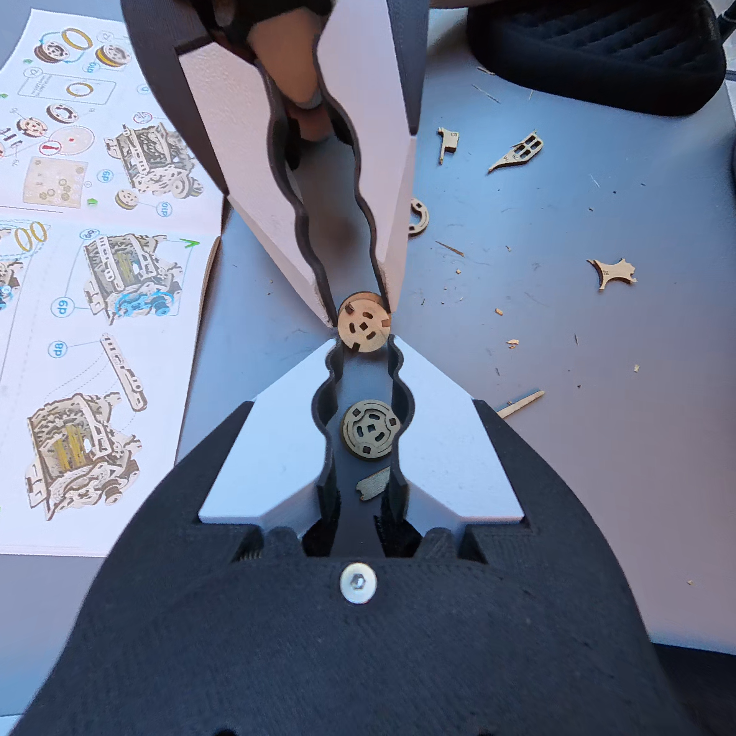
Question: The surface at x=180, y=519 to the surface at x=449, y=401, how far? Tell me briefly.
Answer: About 3 inches apart.

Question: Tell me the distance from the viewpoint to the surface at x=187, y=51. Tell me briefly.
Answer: Estimated at 4 inches.

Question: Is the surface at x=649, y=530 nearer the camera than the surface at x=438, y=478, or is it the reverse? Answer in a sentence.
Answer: That would be the surface at x=438, y=478.

